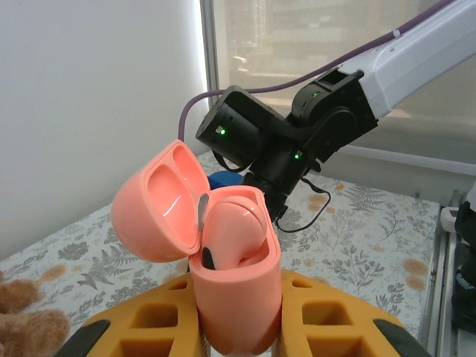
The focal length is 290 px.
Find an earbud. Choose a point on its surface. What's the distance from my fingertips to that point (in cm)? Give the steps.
Where the fingertips would meet: pixel (240, 287), depth ≈ 9.3 cm
Earbud: pixel (235, 226), depth ≈ 6.4 cm
Forward = object depth - fingertip depth = 6.4 - 9.3 = -2.9 cm
Right of the fingertips ≈ -0.2 cm
Down from the fingertips ≈ -2.4 cm
Total distance = sqrt(forward^2 + right^2 + down^2) = sqrt((-2.9)^2 + (-0.2)^2 + (-2.4)^2) = 3.8 cm
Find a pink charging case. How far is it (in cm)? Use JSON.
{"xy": [154, 215], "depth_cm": 5.5}
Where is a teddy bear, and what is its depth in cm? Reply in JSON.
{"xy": [37, 334], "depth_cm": 37.2}
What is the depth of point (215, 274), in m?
0.06
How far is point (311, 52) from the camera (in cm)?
82.3
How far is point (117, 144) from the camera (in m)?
0.79
